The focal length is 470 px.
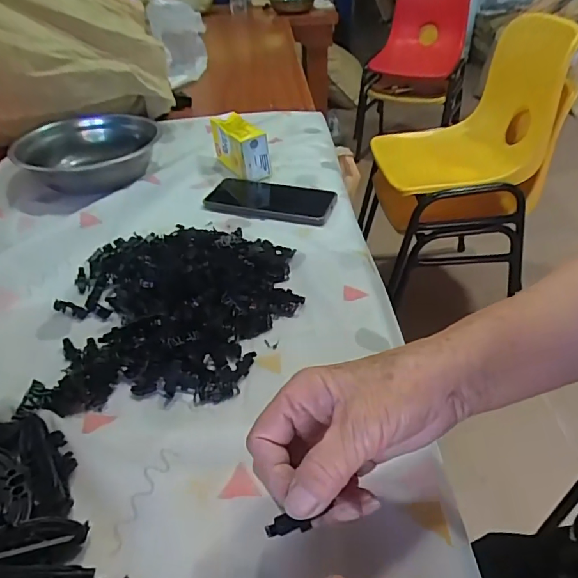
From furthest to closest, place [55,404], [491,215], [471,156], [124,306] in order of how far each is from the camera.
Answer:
[471,156] → [491,215] → [124,306] → [55,404]

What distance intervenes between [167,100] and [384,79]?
4.317 feet

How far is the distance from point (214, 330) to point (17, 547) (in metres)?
0.21

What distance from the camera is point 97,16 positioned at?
0.78m

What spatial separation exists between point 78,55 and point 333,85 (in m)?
1.91

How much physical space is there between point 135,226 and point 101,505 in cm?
34.6

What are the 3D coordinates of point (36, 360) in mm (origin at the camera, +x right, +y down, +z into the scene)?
(-223, 63, 412)

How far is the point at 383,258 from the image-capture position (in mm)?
1481

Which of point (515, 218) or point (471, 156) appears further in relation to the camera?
point (471, 156)

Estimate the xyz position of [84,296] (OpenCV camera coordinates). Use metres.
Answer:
(-0.210, 0.008, 0.479)

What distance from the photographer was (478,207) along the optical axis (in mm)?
1046

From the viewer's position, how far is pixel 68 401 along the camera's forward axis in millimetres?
366

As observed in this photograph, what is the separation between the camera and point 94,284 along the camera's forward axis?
48.7 cm

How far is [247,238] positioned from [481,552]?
0.38 metres

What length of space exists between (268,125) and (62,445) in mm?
609

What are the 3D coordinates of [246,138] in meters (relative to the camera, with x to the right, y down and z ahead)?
(-0.057, -0.204, 0.632)

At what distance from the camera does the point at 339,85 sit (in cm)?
253.6

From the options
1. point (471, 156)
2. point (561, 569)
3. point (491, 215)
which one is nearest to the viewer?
point (561, 569)

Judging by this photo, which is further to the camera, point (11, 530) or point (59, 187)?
point (59, 187)

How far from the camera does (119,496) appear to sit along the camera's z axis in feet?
1.00

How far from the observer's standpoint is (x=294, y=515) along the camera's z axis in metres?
0.23

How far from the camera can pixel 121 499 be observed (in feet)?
1.00
